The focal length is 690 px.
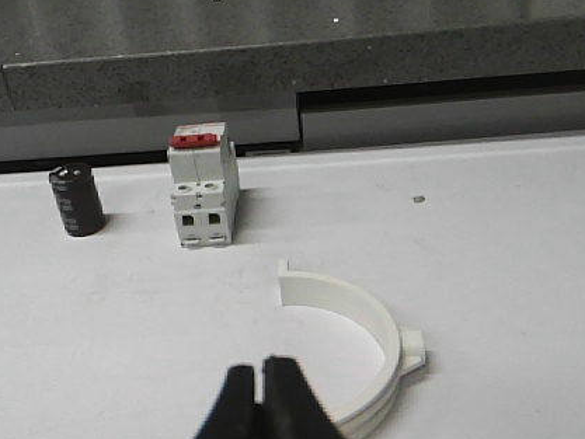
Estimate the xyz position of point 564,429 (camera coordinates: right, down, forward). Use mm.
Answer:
(121, 94, 317)

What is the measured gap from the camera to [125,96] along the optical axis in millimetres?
543

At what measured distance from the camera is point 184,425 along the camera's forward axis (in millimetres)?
332

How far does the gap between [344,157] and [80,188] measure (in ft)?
0.687

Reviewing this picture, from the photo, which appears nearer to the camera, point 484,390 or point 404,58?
point 484,390

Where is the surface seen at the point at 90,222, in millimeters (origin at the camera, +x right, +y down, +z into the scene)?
(-144, 2, 486)

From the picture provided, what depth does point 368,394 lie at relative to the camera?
0.314m

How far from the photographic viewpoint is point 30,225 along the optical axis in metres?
0.501

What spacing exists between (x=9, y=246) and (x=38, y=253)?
27 millimetres

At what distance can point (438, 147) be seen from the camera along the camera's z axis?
0.563m

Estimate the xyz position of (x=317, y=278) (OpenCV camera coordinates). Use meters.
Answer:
(0.014, 0.034, 0.395)

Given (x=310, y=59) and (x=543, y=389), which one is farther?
(x=310, y=59)

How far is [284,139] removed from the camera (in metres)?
0.568

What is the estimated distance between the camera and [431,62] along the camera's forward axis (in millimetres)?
527

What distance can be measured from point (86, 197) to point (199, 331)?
0.489 feet

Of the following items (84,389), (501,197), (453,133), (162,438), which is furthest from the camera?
(453,133)

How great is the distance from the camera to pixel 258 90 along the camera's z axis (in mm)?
538

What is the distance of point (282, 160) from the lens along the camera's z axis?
56.5 cm

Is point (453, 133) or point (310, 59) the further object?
point (453, 133)

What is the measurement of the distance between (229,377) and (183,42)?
0.472 meters

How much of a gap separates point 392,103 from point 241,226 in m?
0.165

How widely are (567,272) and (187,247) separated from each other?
0.778ft

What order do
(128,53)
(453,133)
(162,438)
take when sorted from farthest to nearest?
(453,133) > (128,53) > (162,438)
